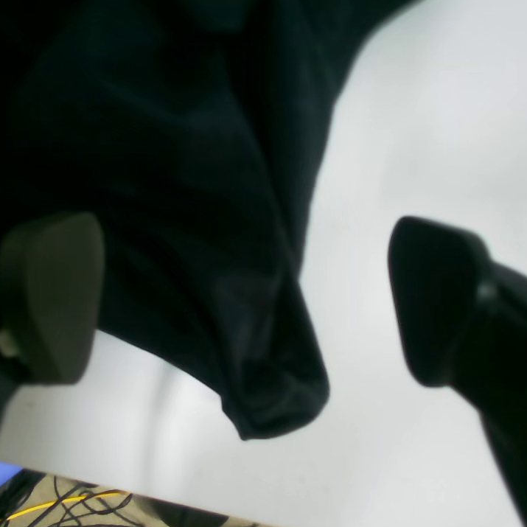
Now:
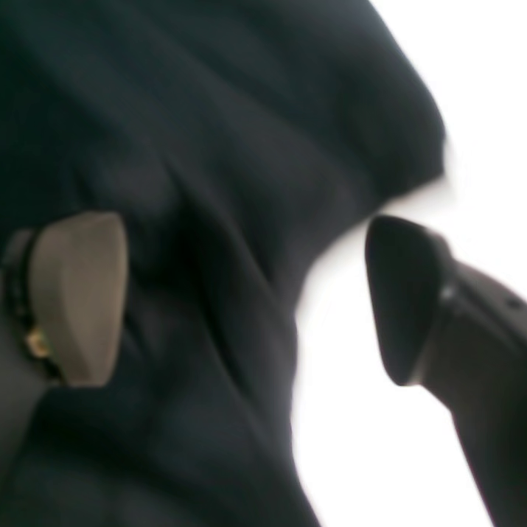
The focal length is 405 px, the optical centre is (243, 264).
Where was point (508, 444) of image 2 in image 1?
on the gripper
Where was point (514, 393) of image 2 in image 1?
on the gripper
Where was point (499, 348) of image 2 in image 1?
on the gripper
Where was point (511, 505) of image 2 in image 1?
on the gripper
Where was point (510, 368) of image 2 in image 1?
on the gripper
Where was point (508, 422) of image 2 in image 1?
on the gripper
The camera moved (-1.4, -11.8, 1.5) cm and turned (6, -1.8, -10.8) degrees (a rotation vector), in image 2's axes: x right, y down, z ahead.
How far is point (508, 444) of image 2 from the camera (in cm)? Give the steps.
Same point in image 1: it moves with the camera, so can't triangulate
Depth by eye ~ 6.2 cm
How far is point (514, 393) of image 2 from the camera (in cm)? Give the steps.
Same point in image 1: it moves with the camera, so can't triangulate
Depth by eye ~ 6.2 cm
